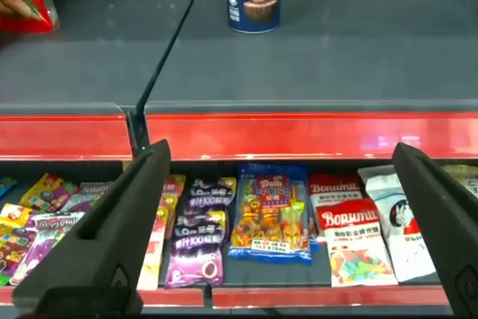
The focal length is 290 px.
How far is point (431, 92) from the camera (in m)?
0.251
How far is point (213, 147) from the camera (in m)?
0.245
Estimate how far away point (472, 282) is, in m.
0.080
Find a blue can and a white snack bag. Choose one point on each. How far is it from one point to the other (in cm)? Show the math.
Blue can: pixel (253, 13), depth ≈ 33.4 cm
White snack bag: pixel (412, 262), depth ≈ 55.1 cm
Offset across the image ≈ 46.7 cm
Depth offset = 55.1 − 33.4 = 21.7 cm
Straight-line distance = √(offset across the image² + depth offset²) = √(46.7² + 21.7²) = 51.5 cm
